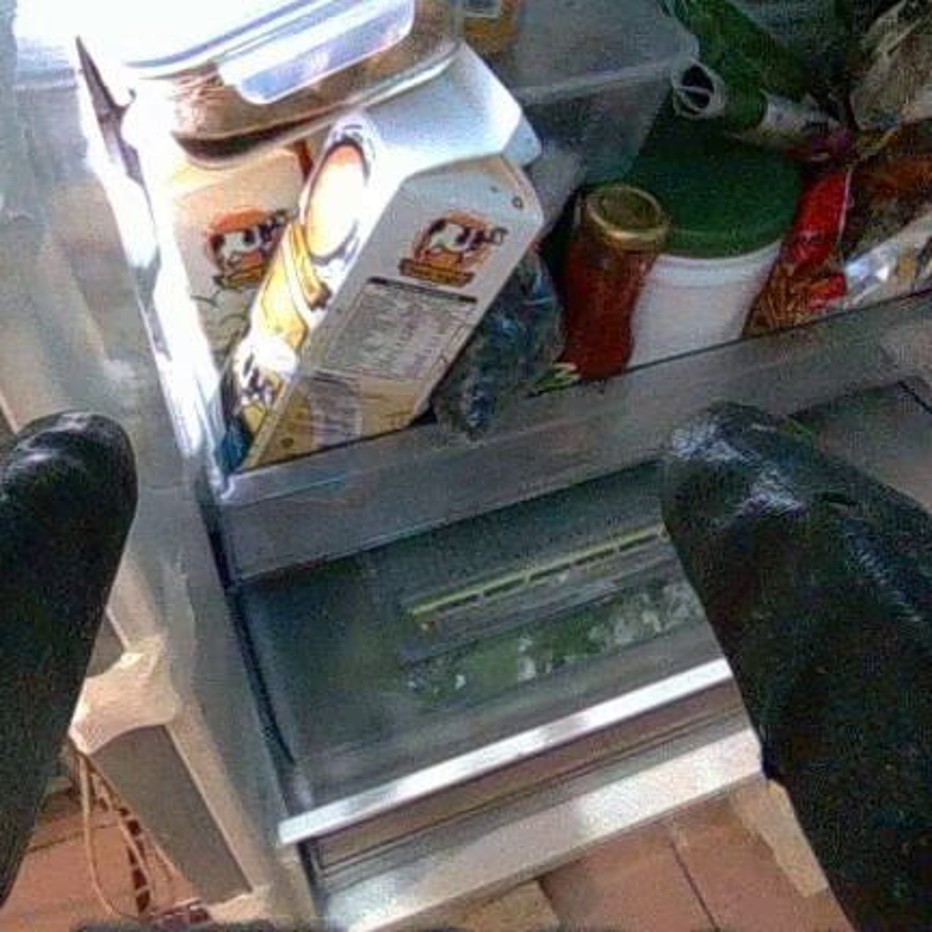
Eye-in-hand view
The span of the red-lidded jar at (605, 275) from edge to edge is 3.6 centimeters.
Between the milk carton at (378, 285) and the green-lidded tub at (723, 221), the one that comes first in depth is the milk carton.
